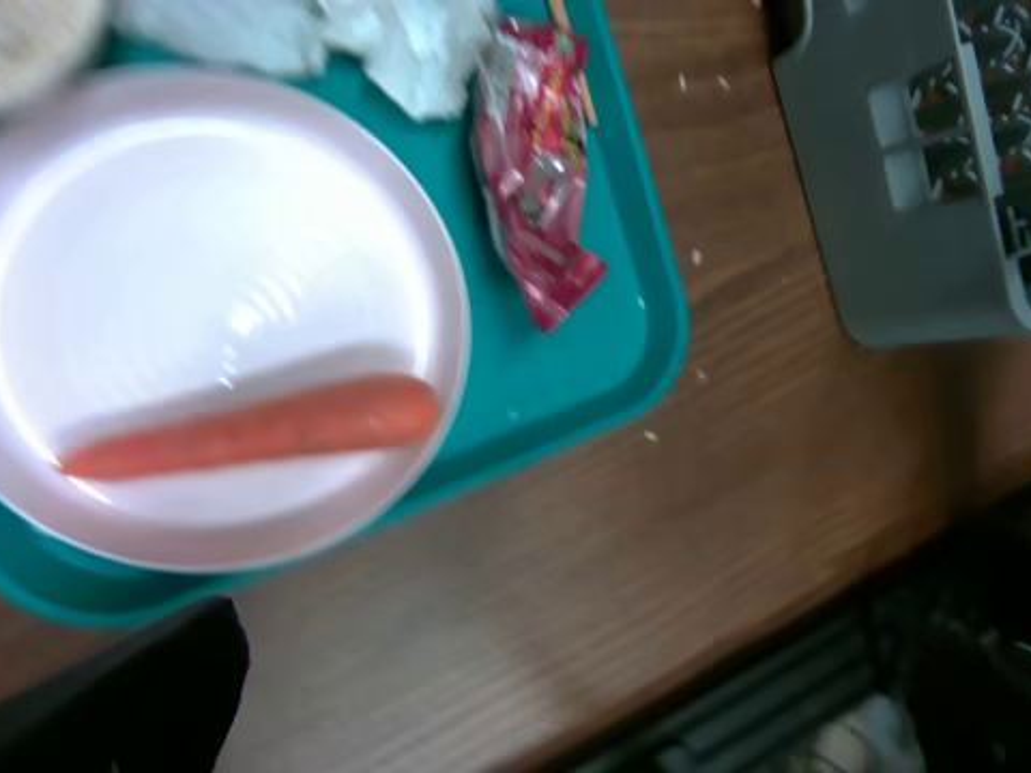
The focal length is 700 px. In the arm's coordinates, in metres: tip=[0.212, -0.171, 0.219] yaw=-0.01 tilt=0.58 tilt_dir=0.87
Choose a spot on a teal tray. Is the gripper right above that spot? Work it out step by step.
Teal tray: pixel (568, 383)
Going straight down, the gripper lands at: (375, 458)
Gap right in the image ≈ 0.091 m
Gap up in the image ≈ 0.032 m
Image right, in the arm's axes = (cos(yaw), sin(yaw)) = (cos(-0.01), sin(-0.01)) = (1.000, -0.010)
Image up, in the arm's axes = (-sin(yaw), cos(yaw)) = (0.010, 1.000)
Move = gap right × image right + gap up × image up = 0.091 × (1.000, -0.010) + 0.032 × (0.010, 1.000) = (0.091, 0.031) m
Target = tip + move = (0.212, -0.171) + (0.091, 0.031) = (0.303, -0.140) m
Distance to move = √(0.091² + 0.031²) = 0.096 m
Lined up (within 0.02 m)? 0.096 ≥ 0.02, so no
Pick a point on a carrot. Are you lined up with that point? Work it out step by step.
Carrot: pixel (376, 411)
Going straight down, the gripper lands at: (375, 458)
Gap right in the image ≈ -0.001 m
Gap up in the image ≈ 0.021 m
Image right, in the arm's axes = (cos(yaw), sin(yaw)) = (cos(-0.01), sin(-0.01)) = (1.000, -0.010)
Image up, in the arm's axes = (-sin(yaw), cos(yaw)) = (0.010, 1.000)
Move = gap right × image right + gap up × image up = -0.001 × (1.000, -0.010) + 0.021 × (0.010, 1.000) = (-0.001, 0.021) m
Target = tip + move = (0.212, -0.171) + (-0.001, 0.021) = (0.211, -0.150) m
Distance to move = √((-0.001)² + 0.021²) = 0.021 m
Lined up (within 0.02 m)? 0.021 ≥ 0.02, so no
